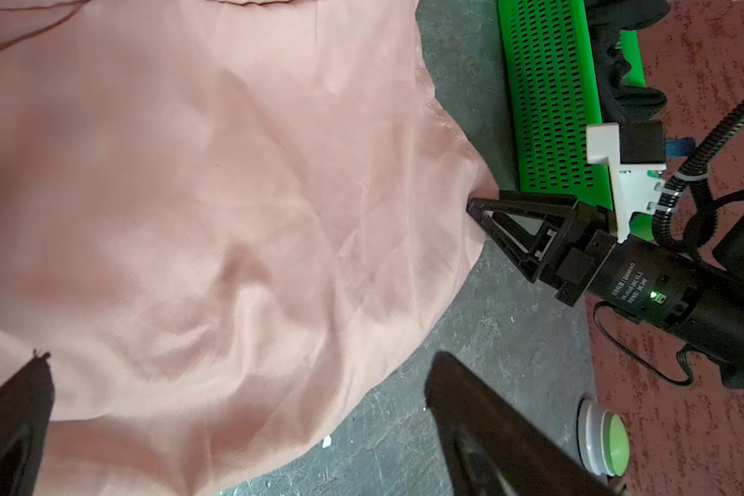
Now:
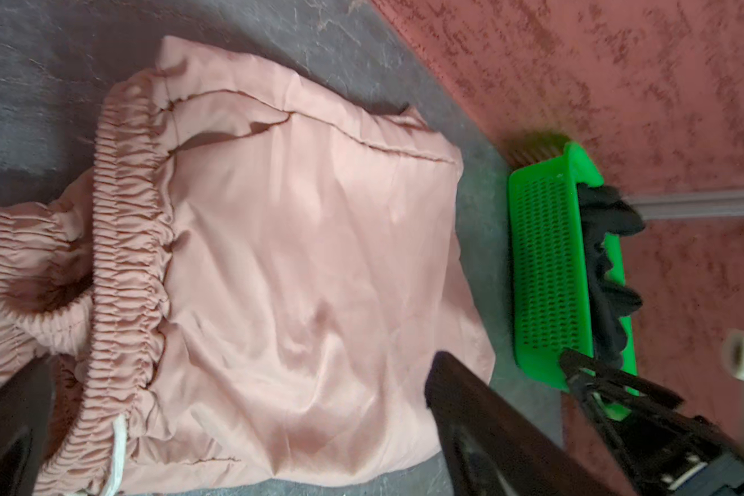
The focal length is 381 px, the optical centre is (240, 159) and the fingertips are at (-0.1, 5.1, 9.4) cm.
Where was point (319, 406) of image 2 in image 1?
[254, 373]
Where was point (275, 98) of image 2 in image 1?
out of view
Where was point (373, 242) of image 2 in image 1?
[303, 131]
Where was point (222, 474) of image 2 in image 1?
out of view
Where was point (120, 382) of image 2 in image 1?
out of view
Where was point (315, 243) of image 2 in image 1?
[206, 174]
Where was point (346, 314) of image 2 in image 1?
[272, 247]
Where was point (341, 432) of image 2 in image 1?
[286, 396]
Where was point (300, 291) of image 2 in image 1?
[181, 256]
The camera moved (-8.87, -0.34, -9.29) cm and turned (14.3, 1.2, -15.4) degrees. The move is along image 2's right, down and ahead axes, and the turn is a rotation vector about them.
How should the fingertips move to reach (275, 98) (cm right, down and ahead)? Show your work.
In image 1: out of view, so can't triangulate
Estimated depth ≈ 25.2 cm
Right of the camera ≈ 2.3 cm
Down from the camera ≈ -3.7 cm
From the fingertips = (right, down, depth) - fingertips = (2.3, -3.7, 25.2) - (-0.1, 5.1, 9.4) = (2.4, -8.8, 15.8) cm
Is that point where the fingertips would close? no
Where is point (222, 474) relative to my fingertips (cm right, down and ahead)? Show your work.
In image 1: out of view, so can't triangulate
Estimated depth ≈ 21.5 cm
Right of the camera ≈ -1.1 cm
Down from the camera ≈ 16.7 cm
From the fingertips = (right, down, depth) - fingertips = (-1.1, 16.7, 21.5) - (-0.1, 5.1, 9.4) = (-1.0, 11.6, 12.1) cm
Is that point where the fingertips would close? no
